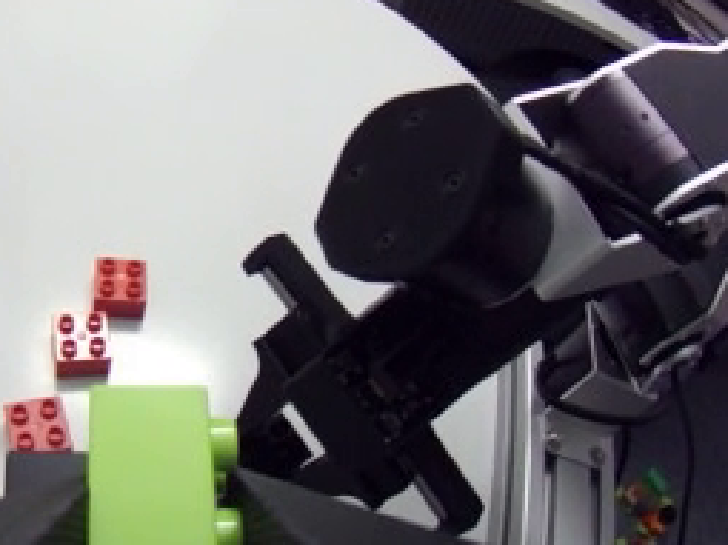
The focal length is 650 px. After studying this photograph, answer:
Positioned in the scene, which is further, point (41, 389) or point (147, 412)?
point (41, 389)

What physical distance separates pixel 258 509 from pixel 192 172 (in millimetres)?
407

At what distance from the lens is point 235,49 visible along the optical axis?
59.6cm

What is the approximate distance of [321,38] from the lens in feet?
2.191

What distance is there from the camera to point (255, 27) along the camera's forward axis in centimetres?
63.5

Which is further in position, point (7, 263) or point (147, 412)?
point (7, 263)

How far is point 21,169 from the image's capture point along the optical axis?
16.10 inches

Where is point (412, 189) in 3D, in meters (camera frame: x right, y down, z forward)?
(0.016, -0.026, 0.208)

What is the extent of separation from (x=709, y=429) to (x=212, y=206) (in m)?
1.773

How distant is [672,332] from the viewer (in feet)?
1.095

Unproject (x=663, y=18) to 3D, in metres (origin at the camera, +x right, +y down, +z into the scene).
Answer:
(0.739, -0.573, 1.320)

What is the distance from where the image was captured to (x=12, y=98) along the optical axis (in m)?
0.451

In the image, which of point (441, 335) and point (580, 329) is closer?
point (441, 335)

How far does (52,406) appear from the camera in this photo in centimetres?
29.9

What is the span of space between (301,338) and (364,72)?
43.5 centimetres

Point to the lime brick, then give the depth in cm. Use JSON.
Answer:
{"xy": [155, 492], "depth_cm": 9.9}

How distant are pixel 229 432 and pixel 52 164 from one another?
38.1 cm

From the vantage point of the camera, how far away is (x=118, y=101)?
0.490 metres
